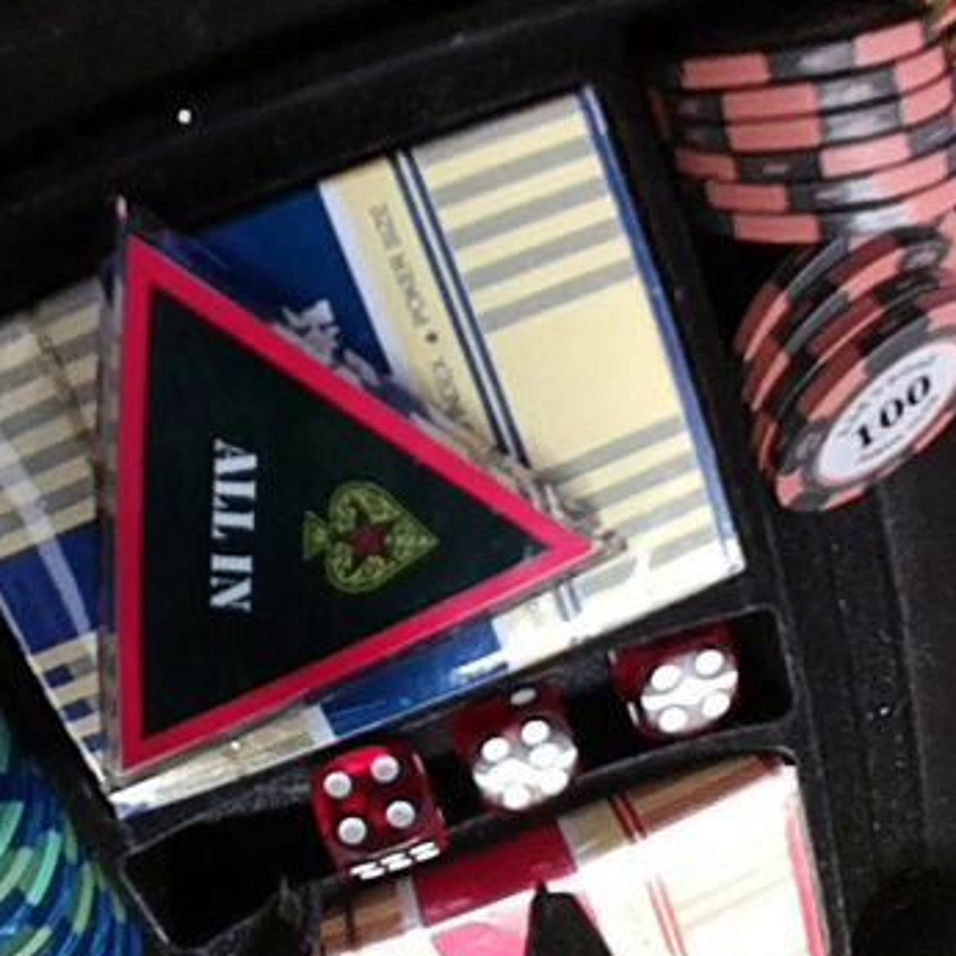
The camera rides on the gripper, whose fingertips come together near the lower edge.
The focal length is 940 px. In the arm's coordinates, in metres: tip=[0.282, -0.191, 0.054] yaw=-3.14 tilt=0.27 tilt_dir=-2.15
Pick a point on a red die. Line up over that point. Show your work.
Red die: at (379, 813)
Spot straight below the gripper: (391, 778)
Gap right in the picture ≈ -0.001 m
Gap up in the picture ≈ -0.006 m
Picture right, in the arm's axes = (cos(yaw), sin(yaw)) = (cos(-3.14), sin(-3.14)) = (-1.000, -0.002)
Picture up, in the arm's axes = (-sin(yaw), cos(yaw)) = (0.002, -1.000)
Move = gap right × picture right + gap up × picture up = -0.001 × (-1.000, -0.002) + (-0.006) × (0.002, -1.000) = (0.001, 0.006) m
New position = tip + move = (0.282, -0.191) + (0.001, 0.006) = (0.283, -0.185) m
Length of the move = √(0.001² + 0.006²) = 0.006 m
Lined up before moving (within 0.02 m)? 0.006 < 0.02, so yes
